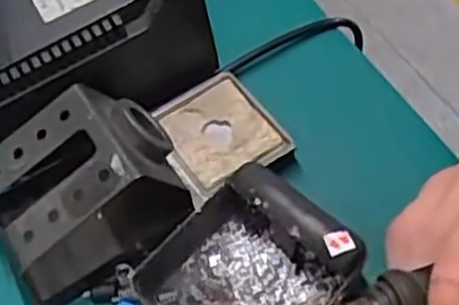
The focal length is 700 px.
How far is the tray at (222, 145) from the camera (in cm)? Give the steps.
Edges: (170, 164), (264, 107)
Real span ≈ 6.4 cm
Apparent span = √((264 - 170)² + (164 - 107)²) = 110 px
Depth = focal length · real span / apparent span = 700 · 6.4 / 110 = 40.7 cm
